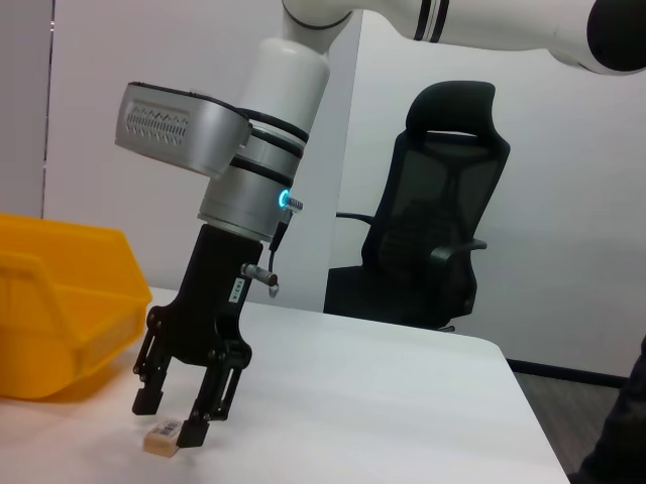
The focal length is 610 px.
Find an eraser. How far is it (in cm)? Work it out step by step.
Location: (163, 440)
Edges: (159, 455), (165, 421)
Size in the image = √((165 − 159)² + (455 − 421)²) = 35 px
True size ≈ 2.4 cm
Depth = focal length × true size / size in the image = 610 × 2.4 / 35 = 41.8 cm
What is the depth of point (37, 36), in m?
0.778
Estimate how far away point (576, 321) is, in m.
2.698
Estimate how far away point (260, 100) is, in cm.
41.9
